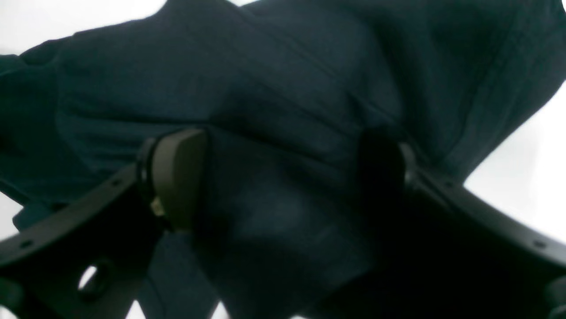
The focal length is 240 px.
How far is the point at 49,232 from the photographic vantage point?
0.178ft

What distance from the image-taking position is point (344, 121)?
0.097 meters

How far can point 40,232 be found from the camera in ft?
0.178
